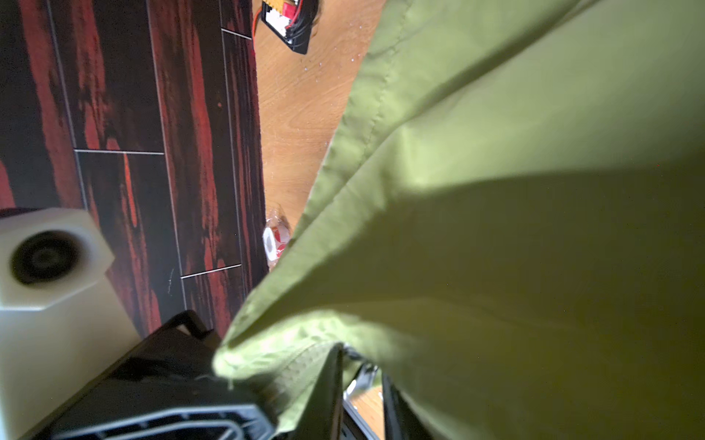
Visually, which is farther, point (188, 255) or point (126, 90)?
point (188, 255)

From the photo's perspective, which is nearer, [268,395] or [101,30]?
[268,395]

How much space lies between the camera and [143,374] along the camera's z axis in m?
0.113

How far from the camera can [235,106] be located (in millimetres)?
519

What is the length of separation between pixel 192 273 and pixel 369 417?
1.429 ft

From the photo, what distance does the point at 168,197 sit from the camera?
1.536 ft

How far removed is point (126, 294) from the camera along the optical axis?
446mm

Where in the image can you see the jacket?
[534,191]

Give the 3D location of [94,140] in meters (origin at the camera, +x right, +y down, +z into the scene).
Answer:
(-0.430, -0.118, 0.399)

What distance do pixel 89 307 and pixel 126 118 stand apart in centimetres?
45.1

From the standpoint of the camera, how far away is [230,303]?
0.563 meters

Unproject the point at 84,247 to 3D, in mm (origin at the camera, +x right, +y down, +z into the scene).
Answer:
(-121, 12, 109)

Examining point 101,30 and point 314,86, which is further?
point 101,30

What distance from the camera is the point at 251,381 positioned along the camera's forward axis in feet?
0.312

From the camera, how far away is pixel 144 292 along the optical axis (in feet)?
1.515

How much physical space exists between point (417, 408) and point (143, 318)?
0.596 meters

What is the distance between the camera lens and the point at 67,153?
1.258 ft

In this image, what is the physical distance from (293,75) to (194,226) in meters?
0.353
